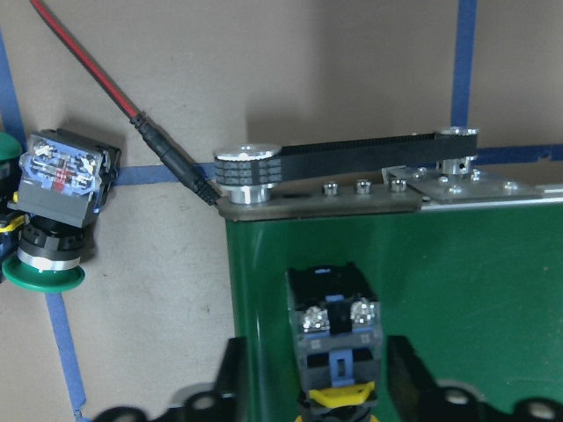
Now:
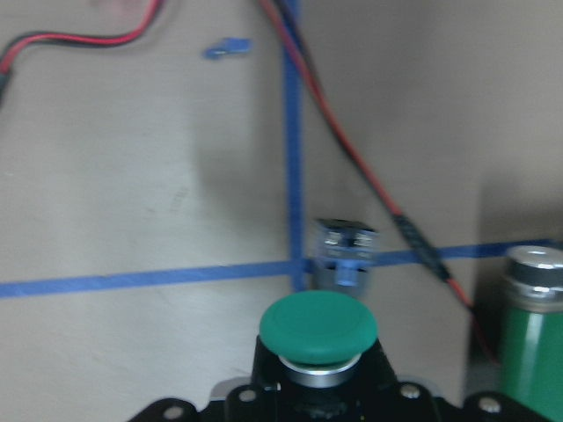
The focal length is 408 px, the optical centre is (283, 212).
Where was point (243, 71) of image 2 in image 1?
out of view
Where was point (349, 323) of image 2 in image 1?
moved
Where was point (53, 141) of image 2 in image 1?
out of view
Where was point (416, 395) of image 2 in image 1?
on the gripper
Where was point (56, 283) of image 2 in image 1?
out of view
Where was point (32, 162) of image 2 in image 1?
out of view
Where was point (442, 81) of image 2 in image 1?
out of view
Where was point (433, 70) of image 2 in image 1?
out of view
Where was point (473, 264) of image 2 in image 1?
hidden
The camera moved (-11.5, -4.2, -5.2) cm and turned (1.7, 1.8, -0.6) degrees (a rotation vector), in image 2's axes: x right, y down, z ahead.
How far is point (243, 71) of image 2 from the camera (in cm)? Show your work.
In image 1: out of view, so can't triangulate
Depth ≈ 23.9 cm
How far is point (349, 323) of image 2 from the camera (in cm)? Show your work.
In image 1: it moved, so can't triangulate
Depth ≈ 14.0 cm
